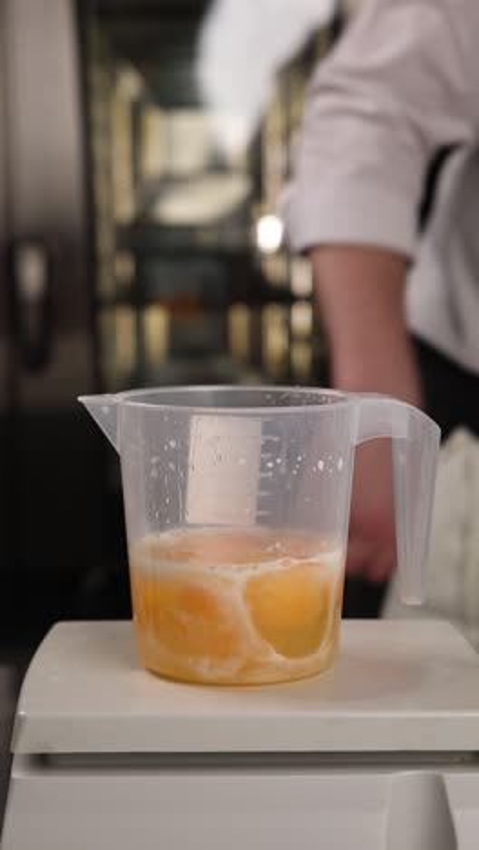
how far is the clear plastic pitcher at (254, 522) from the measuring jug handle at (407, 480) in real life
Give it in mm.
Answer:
88 mm
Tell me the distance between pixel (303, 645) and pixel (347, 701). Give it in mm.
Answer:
45 mm
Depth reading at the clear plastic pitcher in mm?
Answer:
965 mm
